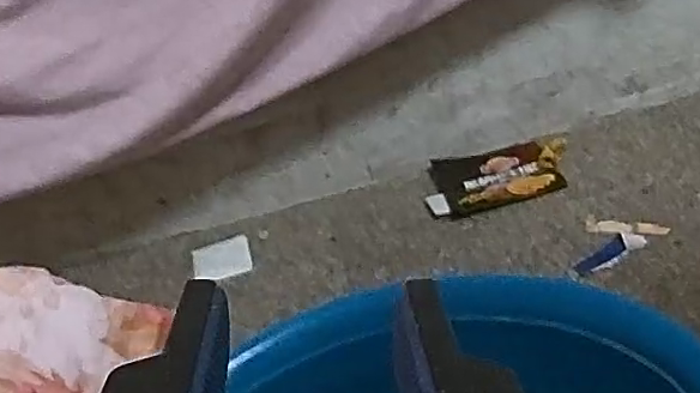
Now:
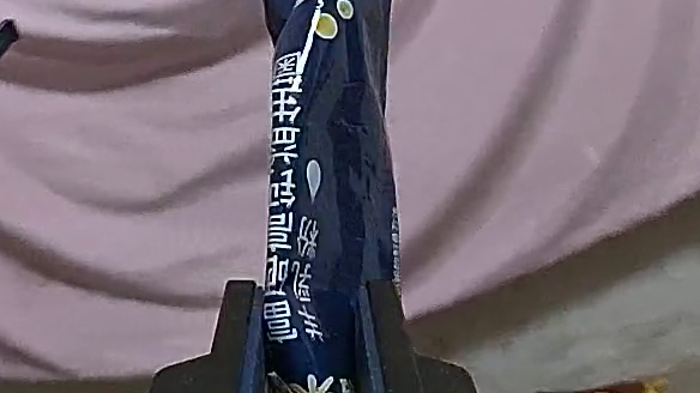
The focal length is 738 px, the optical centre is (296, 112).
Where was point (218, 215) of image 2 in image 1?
[74, 11]
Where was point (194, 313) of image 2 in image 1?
[64, 118]
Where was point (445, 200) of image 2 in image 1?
out of view
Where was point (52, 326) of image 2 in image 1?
out of view
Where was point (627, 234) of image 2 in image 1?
out of view
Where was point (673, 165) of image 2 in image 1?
out of view
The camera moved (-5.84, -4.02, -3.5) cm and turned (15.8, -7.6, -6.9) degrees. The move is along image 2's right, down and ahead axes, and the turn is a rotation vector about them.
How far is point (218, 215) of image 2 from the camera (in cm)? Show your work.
Same point in image 1: (74, 11)
Lens distortion: too large to triangulate
Depth ≈ 105.9 cm
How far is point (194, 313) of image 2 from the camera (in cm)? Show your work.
Same point in image 1: (64, 118)
Lens distortion: too large to triangulate
Depth ≈ 106.2 cm
